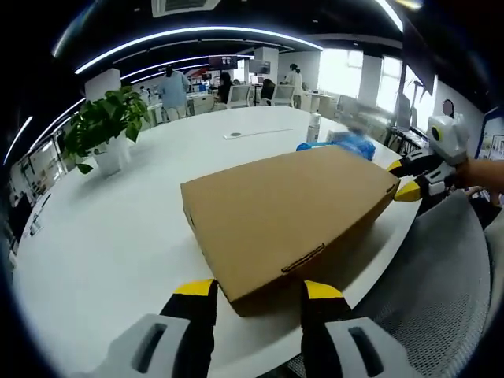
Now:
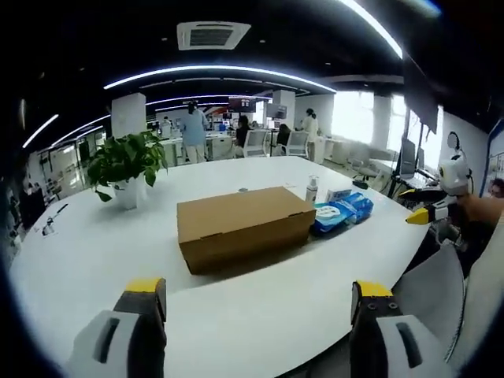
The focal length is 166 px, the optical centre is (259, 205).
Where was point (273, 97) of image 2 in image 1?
[255, 54]
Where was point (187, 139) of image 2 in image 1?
[166, 102]
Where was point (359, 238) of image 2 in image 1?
hidden
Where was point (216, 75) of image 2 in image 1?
[193, 38]
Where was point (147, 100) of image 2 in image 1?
[122, 74]
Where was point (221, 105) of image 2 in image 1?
[200, 67]
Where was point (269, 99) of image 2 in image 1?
[251, 57]
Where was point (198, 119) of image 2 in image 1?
[177, 81]
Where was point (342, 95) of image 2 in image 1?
[329, 52]
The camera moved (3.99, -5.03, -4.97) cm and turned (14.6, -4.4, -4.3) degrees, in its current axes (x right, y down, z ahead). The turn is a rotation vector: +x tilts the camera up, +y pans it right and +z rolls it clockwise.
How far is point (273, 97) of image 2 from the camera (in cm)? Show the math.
In image 1: (255, 54)
Lens distortion: too large to triangulate
Estimated depth ~ 540.6 cm
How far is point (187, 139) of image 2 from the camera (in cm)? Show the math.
In image 1: (166, 102)
Lens distortion: too large to triangulate
Estimated depth ~ 248.5 cm
